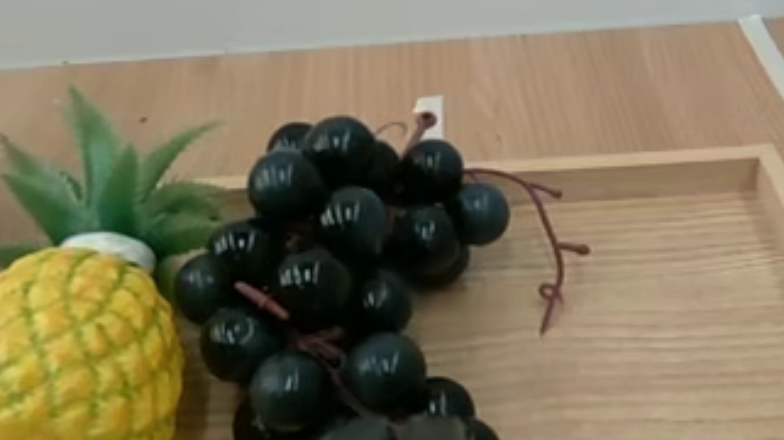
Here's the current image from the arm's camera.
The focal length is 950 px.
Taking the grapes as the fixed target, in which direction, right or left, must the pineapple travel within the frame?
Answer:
Right
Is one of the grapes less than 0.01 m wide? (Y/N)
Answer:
N
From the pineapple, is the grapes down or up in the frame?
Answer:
Up
